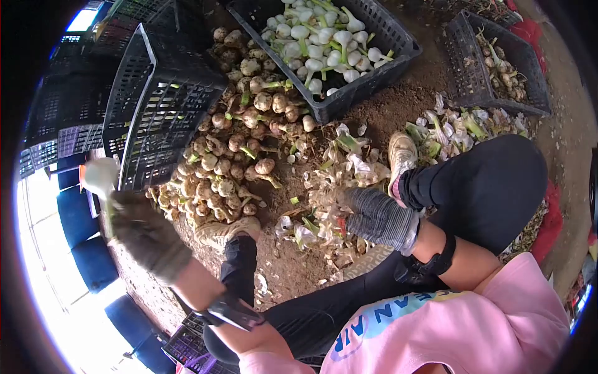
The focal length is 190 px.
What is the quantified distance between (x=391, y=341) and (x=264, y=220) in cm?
58.9

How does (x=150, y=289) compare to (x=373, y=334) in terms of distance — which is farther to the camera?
(x=150, y=289)

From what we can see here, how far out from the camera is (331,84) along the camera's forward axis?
1.654 feet

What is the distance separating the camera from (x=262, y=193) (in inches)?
25.49

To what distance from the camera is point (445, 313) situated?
141mm

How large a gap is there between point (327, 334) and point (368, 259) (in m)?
0.22

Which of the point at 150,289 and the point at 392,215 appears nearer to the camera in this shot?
the point at 392,215

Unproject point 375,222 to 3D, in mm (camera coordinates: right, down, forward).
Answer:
(75, 36, 221)

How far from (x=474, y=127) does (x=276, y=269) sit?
875 mm

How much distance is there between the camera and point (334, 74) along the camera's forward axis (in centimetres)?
50.2

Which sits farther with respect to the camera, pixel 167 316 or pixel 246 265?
pixel 167 316

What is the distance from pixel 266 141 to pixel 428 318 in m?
0.61

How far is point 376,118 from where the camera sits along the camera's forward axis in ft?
1.81

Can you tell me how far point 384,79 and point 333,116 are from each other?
208 millimetres

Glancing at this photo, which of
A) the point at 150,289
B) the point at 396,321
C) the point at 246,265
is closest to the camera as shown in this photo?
the point at 396,321

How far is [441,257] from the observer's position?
0.20 metres

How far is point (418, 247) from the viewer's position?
0.685 ft

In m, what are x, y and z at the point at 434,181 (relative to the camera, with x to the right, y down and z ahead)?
(0.257, -0.024, 0.350)

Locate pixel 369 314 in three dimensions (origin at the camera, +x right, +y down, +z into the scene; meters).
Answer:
(0.076, 0.166, 0.215)

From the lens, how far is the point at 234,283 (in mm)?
445

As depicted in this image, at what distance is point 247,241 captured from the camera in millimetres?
551

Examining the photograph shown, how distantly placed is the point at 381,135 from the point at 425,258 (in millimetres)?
443

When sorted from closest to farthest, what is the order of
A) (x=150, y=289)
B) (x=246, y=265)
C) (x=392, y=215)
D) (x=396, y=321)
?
(x=396, y=321) → (x=392, y=215) → (x=246, y=265) → (x=150, y=289)
